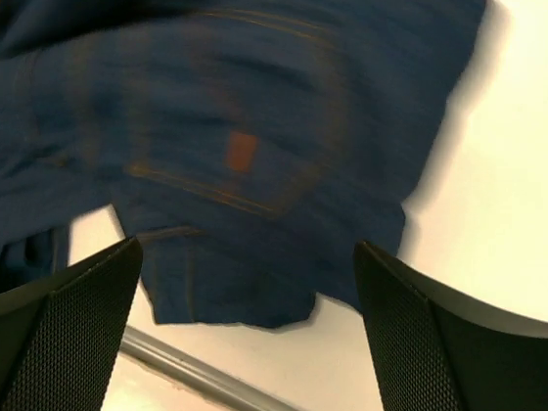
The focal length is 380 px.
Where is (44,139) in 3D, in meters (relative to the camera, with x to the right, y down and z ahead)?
(-0.190, -0.055, 0.309)

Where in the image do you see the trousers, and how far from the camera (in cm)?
[242, 110], 28.0 cm

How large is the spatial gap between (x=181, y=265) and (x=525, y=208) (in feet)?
0.92

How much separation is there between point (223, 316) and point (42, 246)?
18.0 cm

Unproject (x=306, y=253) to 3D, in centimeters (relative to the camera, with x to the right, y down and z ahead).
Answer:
(2.6, 3.8, 30.3)

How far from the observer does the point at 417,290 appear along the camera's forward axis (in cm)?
9.5

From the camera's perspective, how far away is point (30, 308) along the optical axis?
79 mm

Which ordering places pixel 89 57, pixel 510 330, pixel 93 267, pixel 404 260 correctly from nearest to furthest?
pixel 510 330
pixel 93 267
pixel 89 57
pixel 404 260

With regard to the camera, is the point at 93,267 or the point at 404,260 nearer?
the point at 93,267

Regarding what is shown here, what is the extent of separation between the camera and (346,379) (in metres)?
0.34

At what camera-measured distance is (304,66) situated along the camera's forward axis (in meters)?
0.27

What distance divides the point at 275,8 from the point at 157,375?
33.9cm

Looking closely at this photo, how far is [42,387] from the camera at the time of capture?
0.08 metres

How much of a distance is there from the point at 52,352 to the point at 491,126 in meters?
0.31

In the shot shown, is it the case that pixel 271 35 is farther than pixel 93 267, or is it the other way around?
pixel 271 35

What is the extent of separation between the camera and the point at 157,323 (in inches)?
13.94

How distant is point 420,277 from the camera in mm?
104

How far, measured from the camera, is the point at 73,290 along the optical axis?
0.10 meters
